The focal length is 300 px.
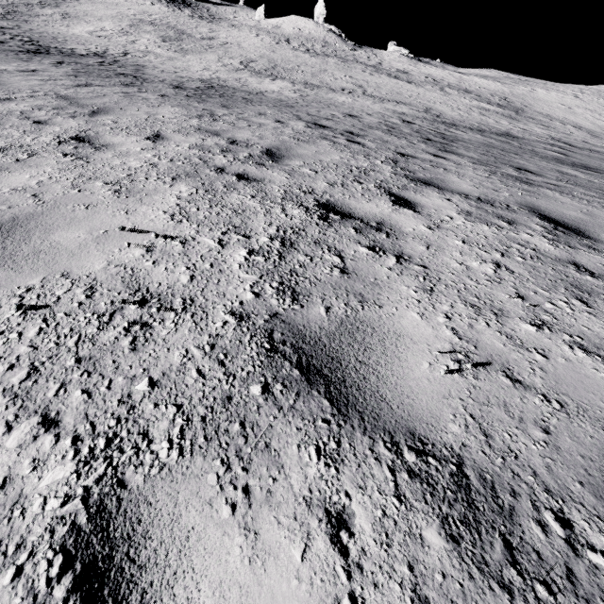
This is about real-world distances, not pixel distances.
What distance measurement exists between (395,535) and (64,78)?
548 inches

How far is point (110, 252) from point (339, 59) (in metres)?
43.6

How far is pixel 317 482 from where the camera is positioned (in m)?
1.13

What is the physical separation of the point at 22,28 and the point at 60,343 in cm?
4110

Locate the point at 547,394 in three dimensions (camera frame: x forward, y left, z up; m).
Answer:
(1.57, -1.28, -0.48)

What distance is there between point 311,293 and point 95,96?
9121mm

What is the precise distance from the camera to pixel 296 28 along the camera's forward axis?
48625 mm

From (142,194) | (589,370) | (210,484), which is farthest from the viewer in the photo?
(142,194)

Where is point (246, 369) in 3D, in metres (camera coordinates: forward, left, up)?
(1.51, 0.28, -0.34)

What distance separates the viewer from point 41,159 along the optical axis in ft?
12.1

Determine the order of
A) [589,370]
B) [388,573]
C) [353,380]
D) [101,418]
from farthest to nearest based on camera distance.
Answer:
[589,370] → [353,380] → [101,418] → [388,573]

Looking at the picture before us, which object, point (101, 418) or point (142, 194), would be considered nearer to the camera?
point (101, 418)

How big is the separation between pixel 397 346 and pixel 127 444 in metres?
1.39

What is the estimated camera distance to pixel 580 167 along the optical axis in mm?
9211

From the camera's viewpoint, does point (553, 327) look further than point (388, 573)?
Yes

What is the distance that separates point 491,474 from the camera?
1.22 m

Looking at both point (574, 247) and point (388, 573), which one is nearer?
point (388, 573)

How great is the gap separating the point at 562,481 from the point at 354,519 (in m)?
0.89

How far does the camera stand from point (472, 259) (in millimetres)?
2725

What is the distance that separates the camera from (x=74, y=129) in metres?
4.94

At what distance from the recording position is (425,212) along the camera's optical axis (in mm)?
3557

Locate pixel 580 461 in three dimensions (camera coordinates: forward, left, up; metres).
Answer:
(1.30, -1.20, -0.69)

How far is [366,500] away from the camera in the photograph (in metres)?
1.10
